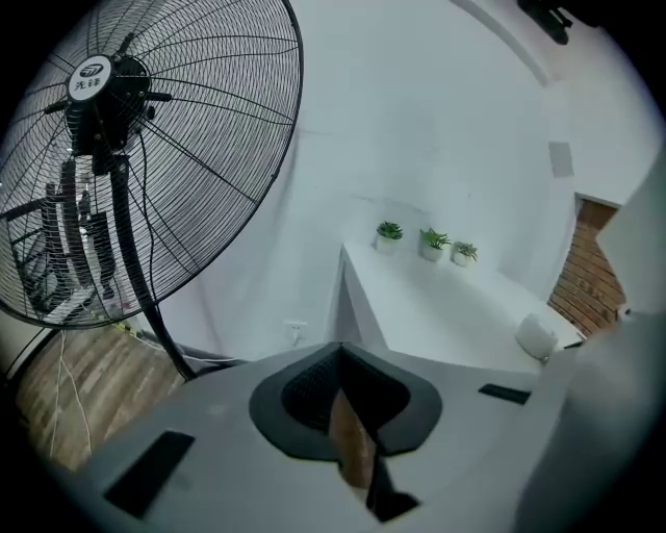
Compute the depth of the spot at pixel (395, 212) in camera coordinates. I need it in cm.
approx. 43.5 cm
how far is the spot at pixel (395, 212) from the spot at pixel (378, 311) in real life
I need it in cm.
approx. 34.7 cm
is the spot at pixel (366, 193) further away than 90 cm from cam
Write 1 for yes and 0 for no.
0
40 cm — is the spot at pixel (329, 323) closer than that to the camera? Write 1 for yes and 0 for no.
0
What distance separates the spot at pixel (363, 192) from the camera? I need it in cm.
approx. 40.4 cm
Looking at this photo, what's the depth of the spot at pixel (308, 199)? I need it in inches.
approx. 15.7 in
